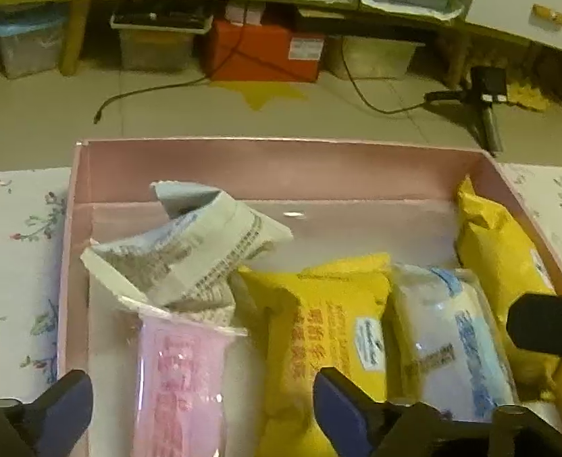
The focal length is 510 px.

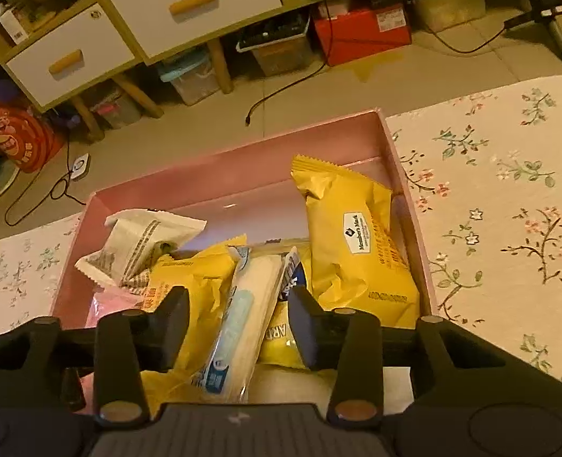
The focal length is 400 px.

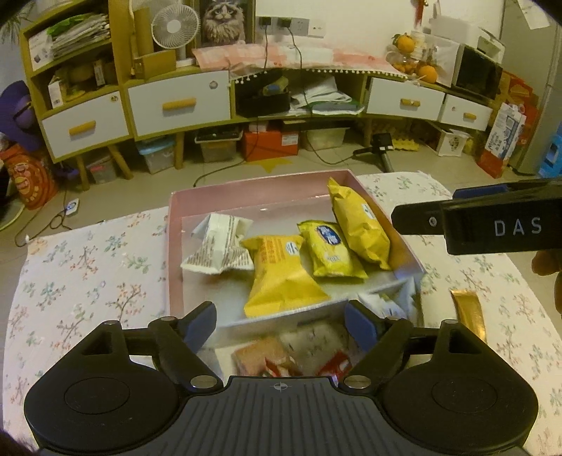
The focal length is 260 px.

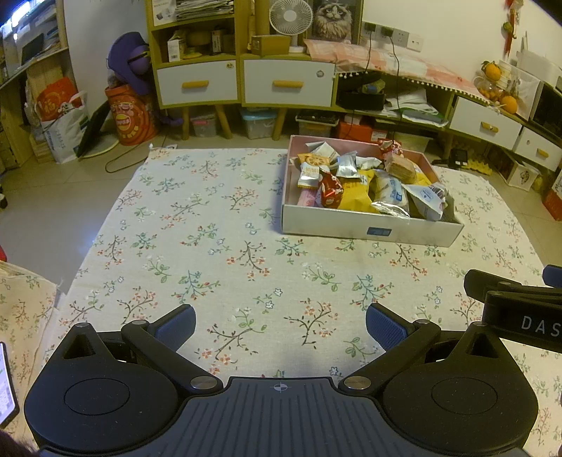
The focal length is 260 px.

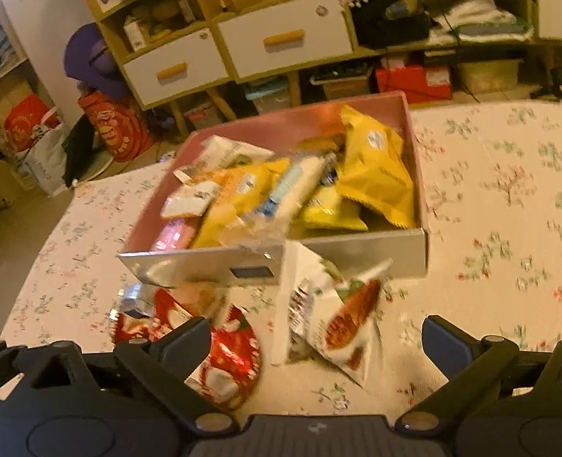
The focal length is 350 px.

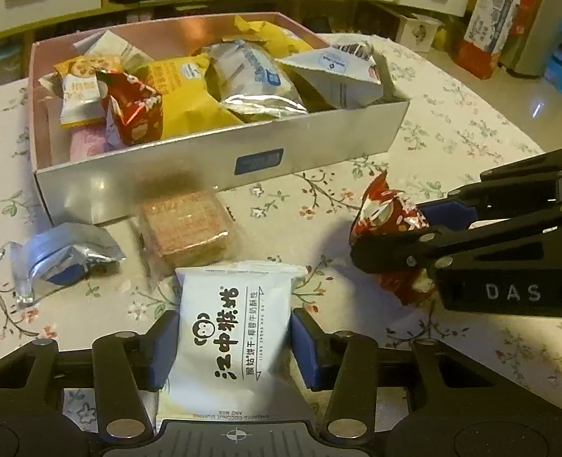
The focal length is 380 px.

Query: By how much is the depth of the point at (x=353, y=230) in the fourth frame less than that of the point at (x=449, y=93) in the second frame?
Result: 43.6 cm
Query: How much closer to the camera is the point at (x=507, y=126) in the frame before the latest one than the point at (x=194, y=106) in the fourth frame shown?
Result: 71.9 cm
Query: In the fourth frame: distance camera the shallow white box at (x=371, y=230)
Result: 31.9 cm
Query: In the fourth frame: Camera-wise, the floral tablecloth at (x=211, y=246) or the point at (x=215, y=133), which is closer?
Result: The floral tablecloth at (x=211, y=246)
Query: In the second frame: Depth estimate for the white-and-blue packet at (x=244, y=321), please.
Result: 18.9 cm
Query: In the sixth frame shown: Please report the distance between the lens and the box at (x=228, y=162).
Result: 21.1 cm
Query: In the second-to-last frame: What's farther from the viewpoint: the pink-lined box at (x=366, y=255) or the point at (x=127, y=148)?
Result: The point at (x=127, y=148)
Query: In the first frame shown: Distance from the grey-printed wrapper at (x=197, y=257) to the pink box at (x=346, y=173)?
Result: 12.9 cm
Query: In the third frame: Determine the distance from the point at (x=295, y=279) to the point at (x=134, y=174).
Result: 104.4 cm
